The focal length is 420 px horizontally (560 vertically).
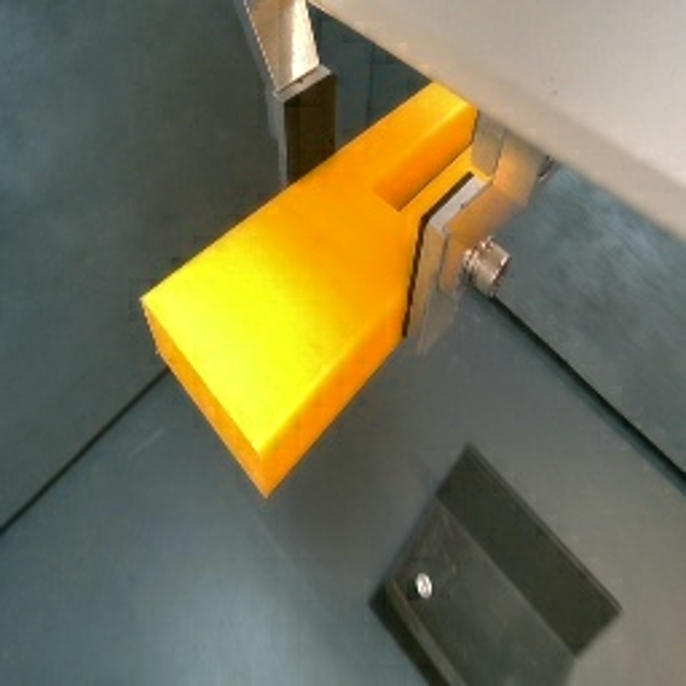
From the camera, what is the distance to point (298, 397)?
0.353 feet

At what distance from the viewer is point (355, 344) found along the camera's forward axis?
4.63 inches

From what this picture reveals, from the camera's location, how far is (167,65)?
12.43 inches

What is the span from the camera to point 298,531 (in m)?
0.307

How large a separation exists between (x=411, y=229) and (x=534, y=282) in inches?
10.70

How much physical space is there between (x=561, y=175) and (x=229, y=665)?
38.2 centimetres

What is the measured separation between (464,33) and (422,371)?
304 mm

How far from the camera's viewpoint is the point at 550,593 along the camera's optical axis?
0.922 feet

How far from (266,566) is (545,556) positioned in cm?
19.1

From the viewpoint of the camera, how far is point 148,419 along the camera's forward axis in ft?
1.095

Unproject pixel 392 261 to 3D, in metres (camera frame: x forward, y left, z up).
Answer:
(0.133, -0.018, 0.020)

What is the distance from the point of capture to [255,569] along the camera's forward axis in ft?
0.972

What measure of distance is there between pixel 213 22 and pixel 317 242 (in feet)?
0.891

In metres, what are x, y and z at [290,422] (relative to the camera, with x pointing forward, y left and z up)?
(0.106, 0.011, -0.014)

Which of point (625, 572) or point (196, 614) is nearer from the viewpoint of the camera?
point (196, 614)

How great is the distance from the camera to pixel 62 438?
30.6 centimetres

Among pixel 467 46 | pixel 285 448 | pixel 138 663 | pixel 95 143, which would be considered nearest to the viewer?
pixel 467 46

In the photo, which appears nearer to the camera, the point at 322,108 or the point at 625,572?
the point at 322,108

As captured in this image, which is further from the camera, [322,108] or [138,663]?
[138,663]

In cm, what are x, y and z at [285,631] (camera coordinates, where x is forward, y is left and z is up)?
(28.2, 3.4, -14.5)

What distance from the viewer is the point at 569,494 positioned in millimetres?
327

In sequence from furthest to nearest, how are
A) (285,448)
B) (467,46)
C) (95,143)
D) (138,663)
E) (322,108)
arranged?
(95,143) > (138,663) > (322,108) > (285,448) > (467,46)

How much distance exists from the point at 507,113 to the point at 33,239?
31.8 centimetres
